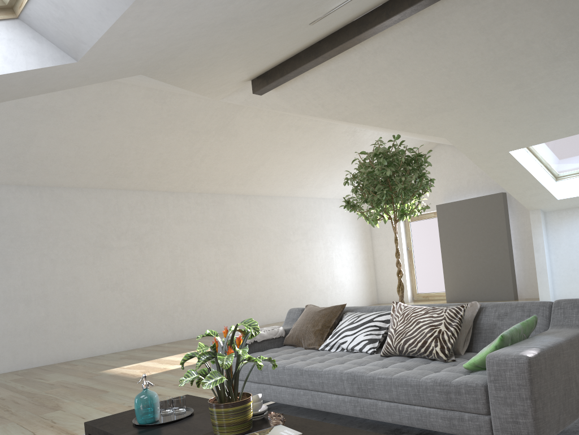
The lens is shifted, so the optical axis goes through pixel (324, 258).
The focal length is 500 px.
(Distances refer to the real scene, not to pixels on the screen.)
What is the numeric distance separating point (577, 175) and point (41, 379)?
863cm

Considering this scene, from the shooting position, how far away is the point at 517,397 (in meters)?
2.15

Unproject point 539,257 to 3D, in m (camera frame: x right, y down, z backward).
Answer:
(3.95, -0.03, -9.23)

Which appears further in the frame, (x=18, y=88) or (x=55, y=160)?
(x=55, y=160)

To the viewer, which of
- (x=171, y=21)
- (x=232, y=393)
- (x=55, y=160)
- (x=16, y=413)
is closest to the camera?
(x=232, y=393)

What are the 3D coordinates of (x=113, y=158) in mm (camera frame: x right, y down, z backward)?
(-3305, -1574, -7887)

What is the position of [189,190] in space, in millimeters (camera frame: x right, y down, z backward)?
(-2575, -1311, -9606)

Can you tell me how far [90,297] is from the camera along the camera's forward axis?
823 centimetres

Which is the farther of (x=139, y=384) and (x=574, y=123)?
(x=574, y=123)

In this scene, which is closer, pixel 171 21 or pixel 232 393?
pixel 232 393

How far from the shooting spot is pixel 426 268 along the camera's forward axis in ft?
40.8

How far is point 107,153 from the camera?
7713mm

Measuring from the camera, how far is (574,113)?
21.1 feet

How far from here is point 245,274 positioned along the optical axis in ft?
34.2

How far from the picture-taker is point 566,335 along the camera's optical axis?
2503mm

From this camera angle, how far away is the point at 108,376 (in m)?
6.04

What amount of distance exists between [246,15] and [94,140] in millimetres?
4596

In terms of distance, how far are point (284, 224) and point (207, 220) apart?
6.46ft

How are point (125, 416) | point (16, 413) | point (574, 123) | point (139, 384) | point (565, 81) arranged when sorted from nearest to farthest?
1. point (125, 416)
2. point (16, 413)
3. point (139, 384)
4. point (565, 81)
5. point (574, 123)

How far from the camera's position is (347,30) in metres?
5.53

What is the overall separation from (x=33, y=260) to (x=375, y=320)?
6.40 meters

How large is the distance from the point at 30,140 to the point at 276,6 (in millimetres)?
4813

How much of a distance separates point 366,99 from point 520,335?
16.7 feet
